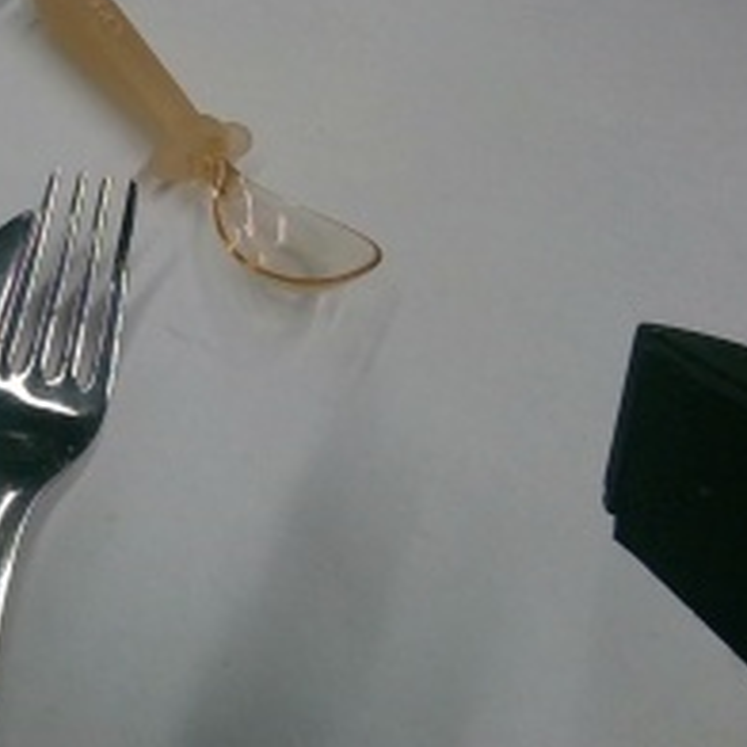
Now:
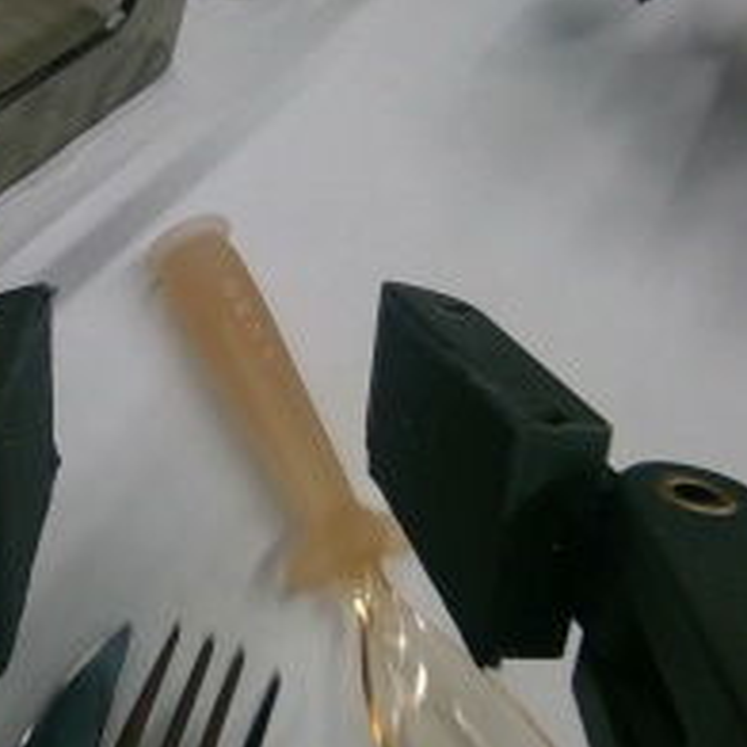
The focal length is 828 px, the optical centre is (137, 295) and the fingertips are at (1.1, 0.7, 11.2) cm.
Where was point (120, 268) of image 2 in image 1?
[2, 16]
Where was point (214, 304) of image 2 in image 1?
[76, 8]
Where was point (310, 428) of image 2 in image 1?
[161, 77]
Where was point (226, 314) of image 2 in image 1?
[85, 11]
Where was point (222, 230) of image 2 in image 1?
out of view
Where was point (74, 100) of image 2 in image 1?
out of view
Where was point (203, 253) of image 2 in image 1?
out of view
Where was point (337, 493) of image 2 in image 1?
[182, 110]
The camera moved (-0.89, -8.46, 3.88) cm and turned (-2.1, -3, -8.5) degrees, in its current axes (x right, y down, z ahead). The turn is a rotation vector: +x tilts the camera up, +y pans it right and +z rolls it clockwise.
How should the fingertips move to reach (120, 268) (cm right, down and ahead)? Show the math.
Same point in image 1: (2, 16)
Lens distortion: small
Without the rotation = (2, 16) rotated by (2.1, 3, 8.5) degrees = (90, -30)
Disparity in y = -30 - 268 = -298 px
Pixels from centre = -30 - 295 = -325 px
Depth = (focal length * move down - pixels from centre * move ahead) / disparity = (828 * (-8.46) - (-325) * 3.88) / (-298) = (-7004.88 - (-1261)) / (-298) = -5743.88 / (-298) = 19.3 cm
Right of the camera = (x - centre x) * depth / focal length = (120 - 137) * 19.3 / 828 = -0.4 cm
Down from the camera = (y - centre y) * depth / focal length = (268 - 295) * 19.3 / 828 = -0.6 cm
From the fingertips = (right, down, depth) - fingertips = (-0.4, -0.6, 19.3) - (1.1, 0.7, 11.2) = (-1.5, -1.3, 8.1) cm
Between the fingers? no
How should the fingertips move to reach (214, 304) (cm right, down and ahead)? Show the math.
Same point in image 1: (76, 8)
Lens distortion: small
Without the rotation = (76, 8) rotated by (2.1, 3, 8.5) degrees = (165, -29)
Disparity in y = -29 - 304 = -333 px
Pixels from centre = -29 - 295 = -324 px
Depth = (focal length * move down - pixels from centre * move ahead) / disparity = (828 * (-8.46) - (-324) * 3.88) / (-333) = (-7004.88 - (-1257.12)) / (-333) = -5747.76 / (-333) = 17.3 cm
Right of the camera = (x - centre x) * depth / focal length = (214 - 137) * 17.3 / 828 = 1.6 cm
Down from the camera = (y - centre y) * depth / focal length = (304 - 295) * 17.3 / 828 = 0.2 cm
From the fingertips = (right, down, depth) - fingertips = (1.6, 0.2, 17.3) - (1.1, 0.7, 11.2) = (0.5, -0.5, 6.1) cm
Between the fingers? no
